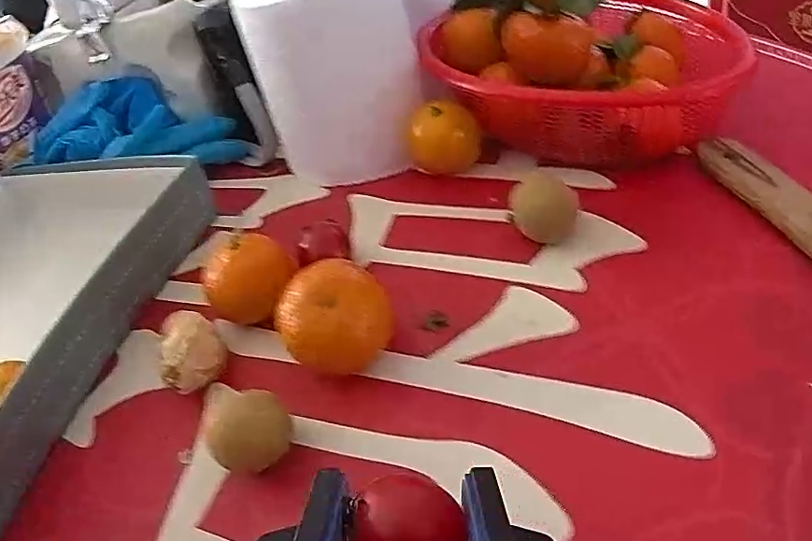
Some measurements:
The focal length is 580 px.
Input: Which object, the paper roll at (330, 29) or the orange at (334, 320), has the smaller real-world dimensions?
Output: The orange.
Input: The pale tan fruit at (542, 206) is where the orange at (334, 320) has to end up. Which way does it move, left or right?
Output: Right.
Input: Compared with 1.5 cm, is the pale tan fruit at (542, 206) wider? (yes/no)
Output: Yes.
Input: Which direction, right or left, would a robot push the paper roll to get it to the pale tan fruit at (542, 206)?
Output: Right.
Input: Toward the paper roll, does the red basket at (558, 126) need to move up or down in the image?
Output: Up.
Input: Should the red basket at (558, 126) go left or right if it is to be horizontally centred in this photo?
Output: Left.
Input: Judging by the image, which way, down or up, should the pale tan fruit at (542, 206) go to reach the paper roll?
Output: Up.
